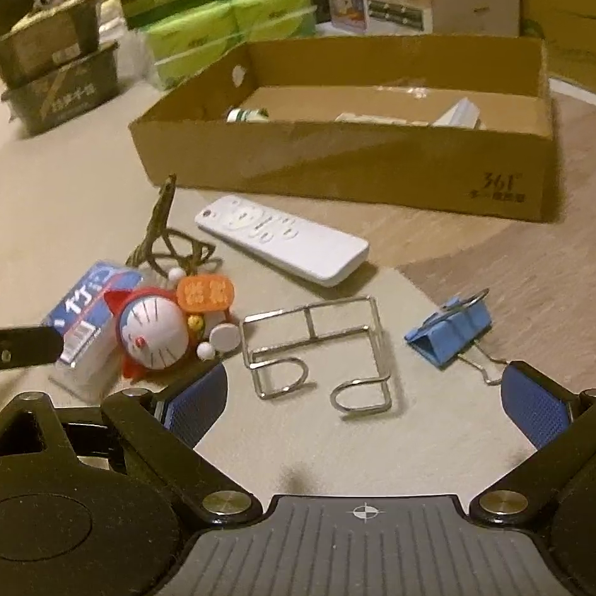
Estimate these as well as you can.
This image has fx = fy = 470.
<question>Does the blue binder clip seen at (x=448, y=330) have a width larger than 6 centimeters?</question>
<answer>no</answer>
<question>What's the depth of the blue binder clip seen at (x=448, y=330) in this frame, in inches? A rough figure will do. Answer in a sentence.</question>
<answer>From the lens, the blue binder clip seen at (x=448, y=330) is about 9 inches away.</answer>
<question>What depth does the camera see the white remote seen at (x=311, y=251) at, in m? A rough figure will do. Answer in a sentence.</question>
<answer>The depth of the white remote seen at (x=311, y=251) is 0.28 meters.</answer>
